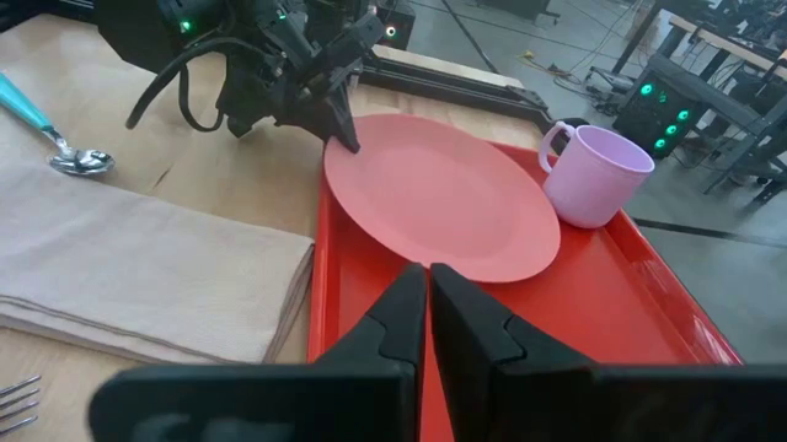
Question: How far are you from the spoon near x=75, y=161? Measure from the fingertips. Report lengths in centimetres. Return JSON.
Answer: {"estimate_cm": 33.1}

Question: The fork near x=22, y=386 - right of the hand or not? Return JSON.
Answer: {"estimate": false}

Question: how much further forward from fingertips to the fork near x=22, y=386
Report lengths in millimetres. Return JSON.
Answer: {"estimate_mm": 59}

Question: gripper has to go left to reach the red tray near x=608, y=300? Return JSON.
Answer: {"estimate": false}

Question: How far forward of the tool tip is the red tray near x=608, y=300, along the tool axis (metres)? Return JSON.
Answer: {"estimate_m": 0.227}

